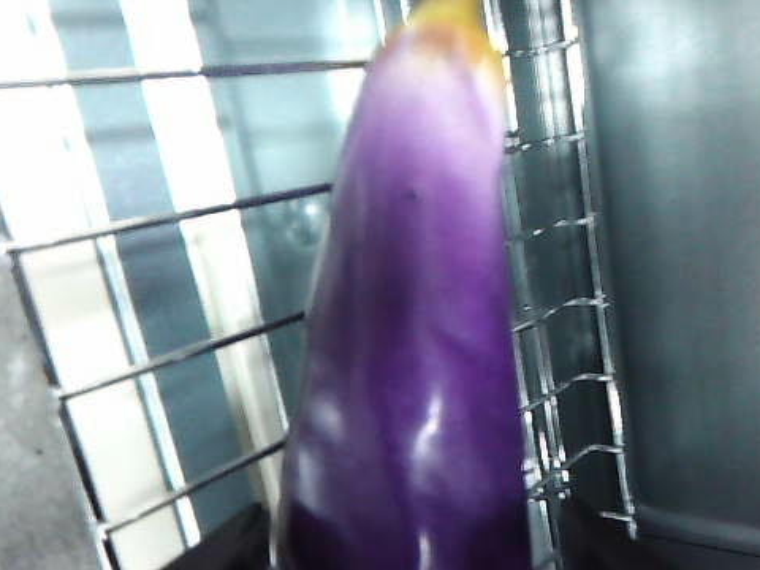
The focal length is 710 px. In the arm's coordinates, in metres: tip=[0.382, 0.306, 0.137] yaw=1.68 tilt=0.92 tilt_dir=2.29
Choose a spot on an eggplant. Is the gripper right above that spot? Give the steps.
Eggplant: pixel (409, 452)
Where the gripper would land: (418, 523)
Offset right in the image ≈ -0.010 m
Offset up in the image ≈ 0.013 m
Image right, in the arm's axes = (cos(yaw), sin(yaw)) = (cos(1.68), sin(1.68)) = (-0.109, 0.994)
Image up, in the arm's axes = (-sin(yaw), cos(yaw)) = (-0.994, -0.109)
Move = offset right × image right + offset up × image up = -0.010 × (-0.109, 0.994) + 0.013 × (-0.994, -0.109) = (-0.012, -0.011) m
Target = tip + move = (0.382, 0.306) + (-0.012, -0.011) = (0.370, 0.295) m
Length of the move = √((-0.012)² + (-0.011)²) = 0.016 m
Lined up (within 0.02 m)? 0.016 < 0.02, so yes
